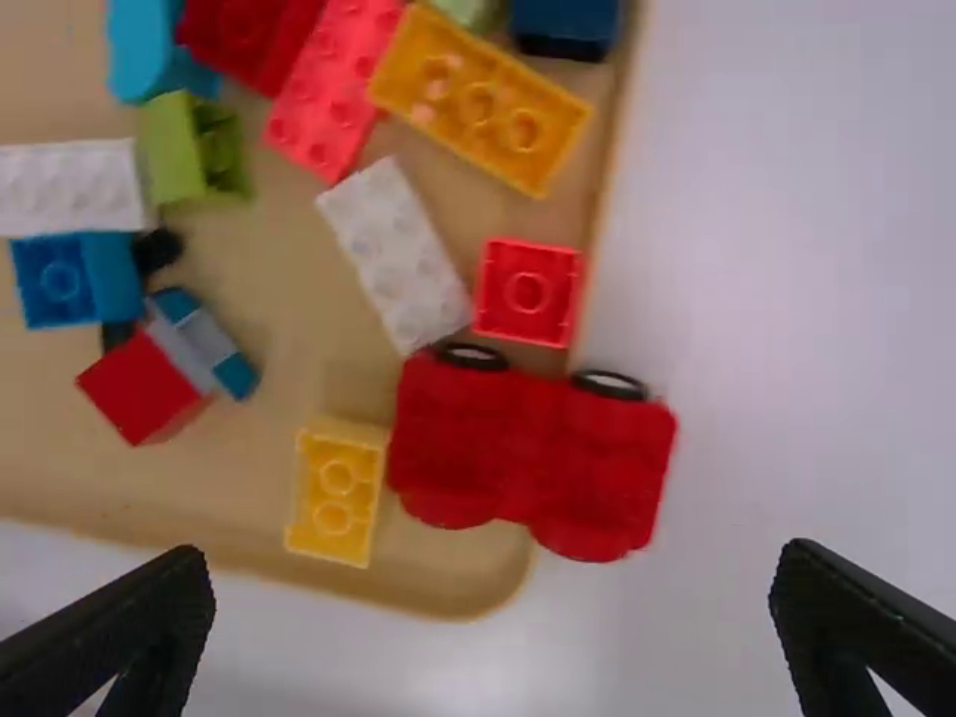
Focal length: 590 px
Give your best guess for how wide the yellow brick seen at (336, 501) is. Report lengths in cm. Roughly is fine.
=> 3 cm
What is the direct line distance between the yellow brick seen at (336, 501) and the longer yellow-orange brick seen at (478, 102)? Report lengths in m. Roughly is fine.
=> 0.14 m
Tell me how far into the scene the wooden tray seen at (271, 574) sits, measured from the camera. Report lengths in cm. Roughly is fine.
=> 24 cm
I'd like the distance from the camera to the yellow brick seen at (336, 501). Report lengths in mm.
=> 212 mm
